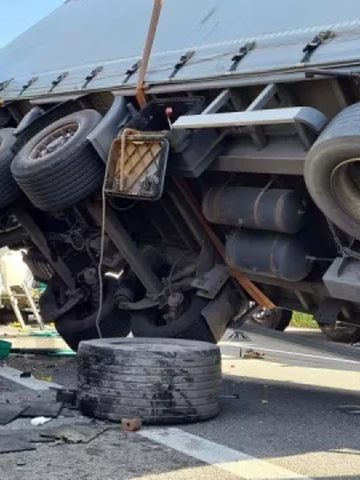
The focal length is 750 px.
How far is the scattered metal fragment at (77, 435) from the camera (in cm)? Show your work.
Opposite edges: (39, 434), (101, 434)
Actual size ≈ 29.8 cm
Size in pixels = 101 - 39 = 62 px
Distance from the camera = focal length × actual size / size in pixels = 750 × 29.8 / 62 = 360.5 cm
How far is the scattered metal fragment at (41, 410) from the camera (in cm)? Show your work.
Opposite edges: (24, 409), (62, 409)
Actual size ≈ 21.2 cm
Size in pixels = 62 - 24 = 38 px
Distance from the camera = focal length × actual size / size in pixels = 750 × 21.2 / 38 = 418.4 cm
